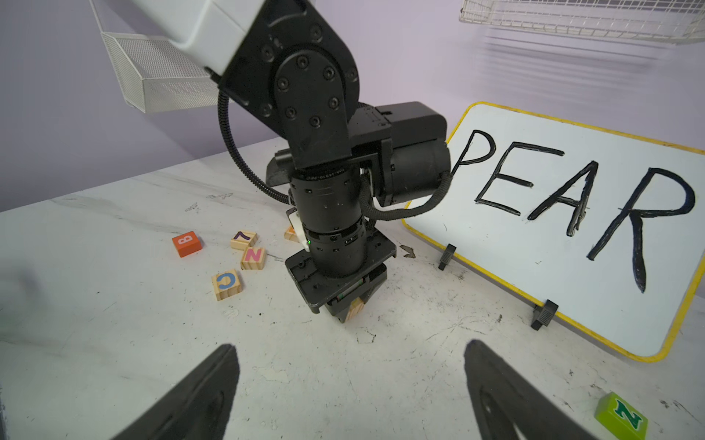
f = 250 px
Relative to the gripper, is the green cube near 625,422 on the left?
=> no
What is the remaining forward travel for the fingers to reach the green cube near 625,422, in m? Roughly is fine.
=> approximately 0.07 m
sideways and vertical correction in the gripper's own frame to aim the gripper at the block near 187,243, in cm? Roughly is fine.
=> left: 24 cm, down: 11 cm
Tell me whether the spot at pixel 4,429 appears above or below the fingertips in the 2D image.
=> below
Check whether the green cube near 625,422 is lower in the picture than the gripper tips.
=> yes
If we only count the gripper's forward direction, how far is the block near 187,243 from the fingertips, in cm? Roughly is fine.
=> approximately 24 cm
